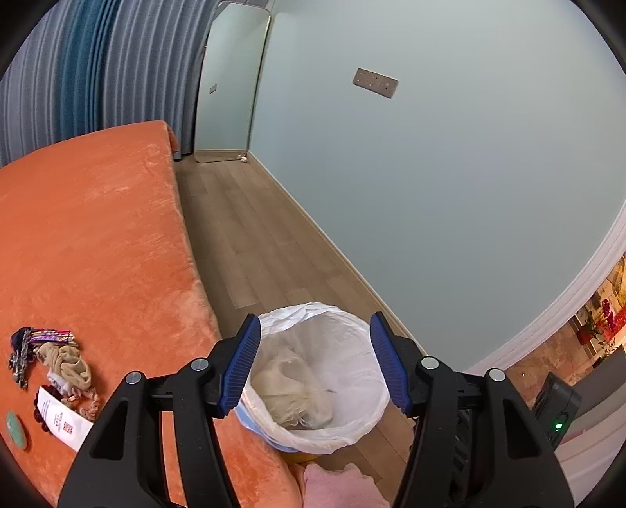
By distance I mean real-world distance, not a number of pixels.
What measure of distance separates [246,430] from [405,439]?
80.7 centimetres

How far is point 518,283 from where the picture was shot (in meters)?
0.596

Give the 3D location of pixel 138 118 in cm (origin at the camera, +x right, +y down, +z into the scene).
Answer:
(-134.3, -103.9, 125.5)

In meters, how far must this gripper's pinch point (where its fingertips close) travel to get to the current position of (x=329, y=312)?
0.310

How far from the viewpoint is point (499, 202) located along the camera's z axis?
24.01 inches

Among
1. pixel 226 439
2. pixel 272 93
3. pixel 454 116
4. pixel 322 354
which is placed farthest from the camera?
pixel 272 93

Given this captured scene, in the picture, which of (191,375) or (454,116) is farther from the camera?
(454,116)

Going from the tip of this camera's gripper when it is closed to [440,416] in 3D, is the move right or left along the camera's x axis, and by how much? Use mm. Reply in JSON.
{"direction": "right", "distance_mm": 39}

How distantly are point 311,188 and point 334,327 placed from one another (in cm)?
109.0

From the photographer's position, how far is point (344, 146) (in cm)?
111.1

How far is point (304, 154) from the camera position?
1.387 m

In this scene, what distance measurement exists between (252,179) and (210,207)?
502 mm

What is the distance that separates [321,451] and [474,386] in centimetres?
28.9

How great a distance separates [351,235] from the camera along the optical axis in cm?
122.2

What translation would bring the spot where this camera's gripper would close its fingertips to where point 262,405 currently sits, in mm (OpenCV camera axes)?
(-69, 168, 139)

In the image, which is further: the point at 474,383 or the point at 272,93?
the point at 272,93

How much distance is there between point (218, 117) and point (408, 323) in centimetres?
204.8

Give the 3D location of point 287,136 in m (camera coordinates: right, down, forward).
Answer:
(-0.179, -0.790, 1.483)

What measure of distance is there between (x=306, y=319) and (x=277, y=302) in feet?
2.160

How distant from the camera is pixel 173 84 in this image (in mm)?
1246

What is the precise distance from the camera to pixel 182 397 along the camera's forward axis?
2.42 inches

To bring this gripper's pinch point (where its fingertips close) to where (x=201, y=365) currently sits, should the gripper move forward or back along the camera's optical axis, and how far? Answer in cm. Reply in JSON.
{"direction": "back", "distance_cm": 5.2}

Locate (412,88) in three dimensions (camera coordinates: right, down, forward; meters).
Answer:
(0.395, -0.661, 0.734)

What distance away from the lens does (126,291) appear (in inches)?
13.99

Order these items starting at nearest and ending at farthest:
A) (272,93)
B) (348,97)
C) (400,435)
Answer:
1. (400,435)
2. (348,97)
3. (272,93)

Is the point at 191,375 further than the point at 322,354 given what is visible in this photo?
No

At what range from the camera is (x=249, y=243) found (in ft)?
4.136
